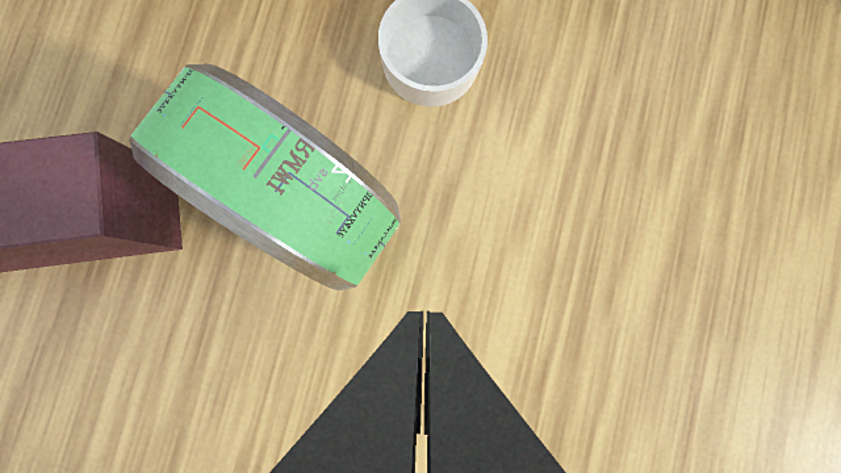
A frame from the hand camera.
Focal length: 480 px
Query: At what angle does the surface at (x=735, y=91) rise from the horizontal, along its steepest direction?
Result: about 0 degrees
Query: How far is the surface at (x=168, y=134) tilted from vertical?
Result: about 65 degrees
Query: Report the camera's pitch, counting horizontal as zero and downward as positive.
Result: about 84 degrees
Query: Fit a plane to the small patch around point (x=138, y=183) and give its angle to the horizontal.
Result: about 90 degrees
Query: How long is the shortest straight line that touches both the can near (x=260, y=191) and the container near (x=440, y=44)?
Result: about 4.6 cm
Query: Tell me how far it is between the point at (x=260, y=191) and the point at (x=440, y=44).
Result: about 12.7 cm
